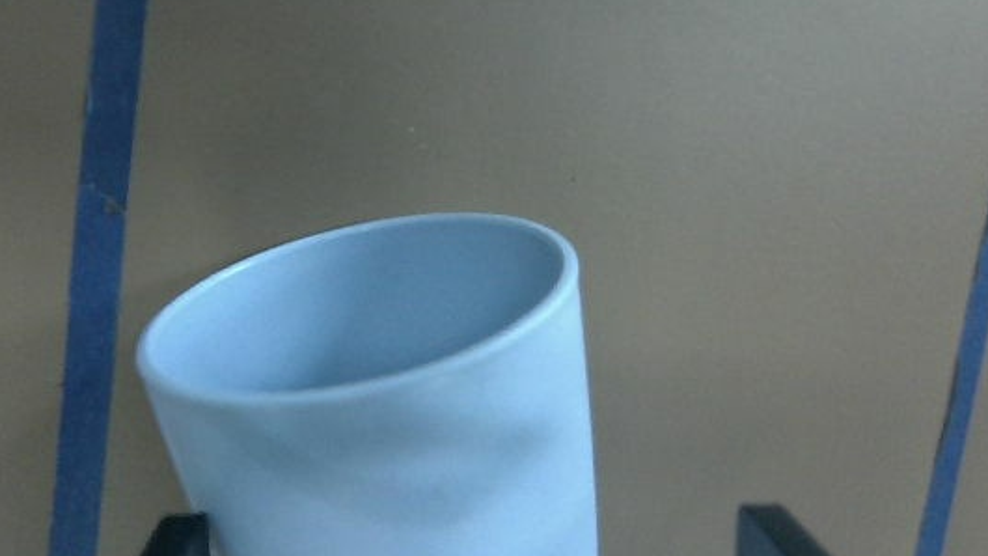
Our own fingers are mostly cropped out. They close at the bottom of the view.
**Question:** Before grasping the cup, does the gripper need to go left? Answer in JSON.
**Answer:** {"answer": true}

